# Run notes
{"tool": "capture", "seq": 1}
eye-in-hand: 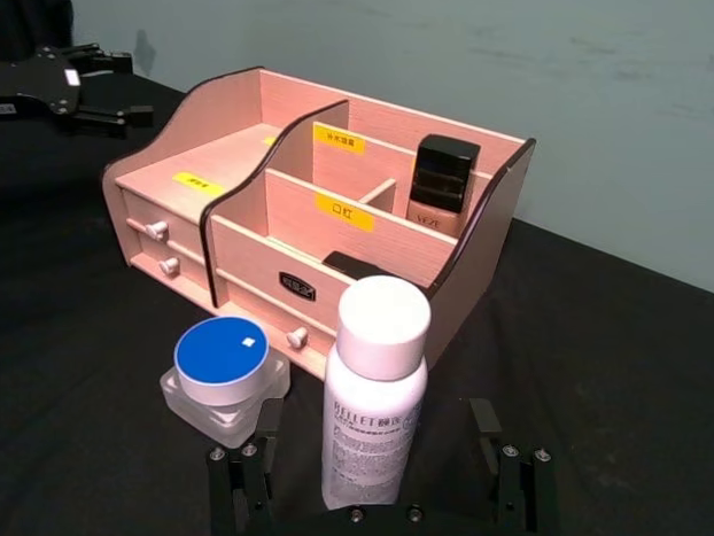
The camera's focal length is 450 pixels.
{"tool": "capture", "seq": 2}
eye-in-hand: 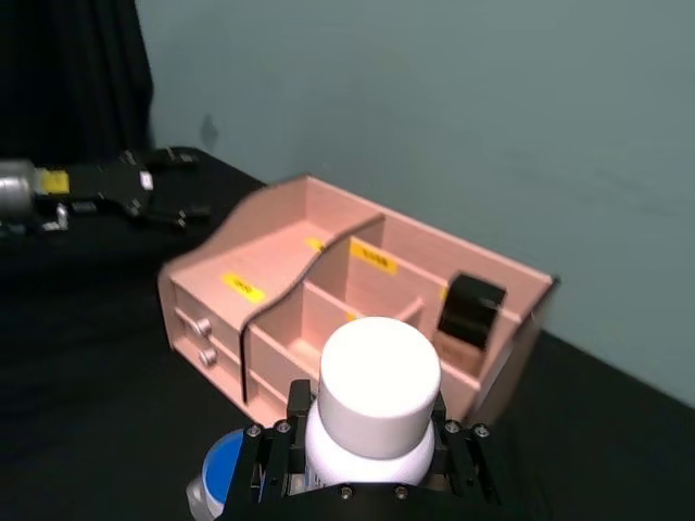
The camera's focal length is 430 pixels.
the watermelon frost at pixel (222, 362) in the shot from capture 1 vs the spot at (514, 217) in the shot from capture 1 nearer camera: the watermelon frost at pixel (222, 362) in the shot from capture 1
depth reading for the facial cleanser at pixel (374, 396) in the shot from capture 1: 0.175 m
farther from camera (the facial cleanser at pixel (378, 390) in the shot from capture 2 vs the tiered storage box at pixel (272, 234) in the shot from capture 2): the tiered storage box
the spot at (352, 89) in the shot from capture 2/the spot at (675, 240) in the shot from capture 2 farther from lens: the spot at (352, 89) in the shot from capture 2
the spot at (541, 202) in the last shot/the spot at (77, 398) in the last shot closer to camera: the spot at (77, 398) in the last shot
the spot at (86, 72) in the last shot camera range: 0.895 m
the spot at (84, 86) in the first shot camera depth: 0.783 m
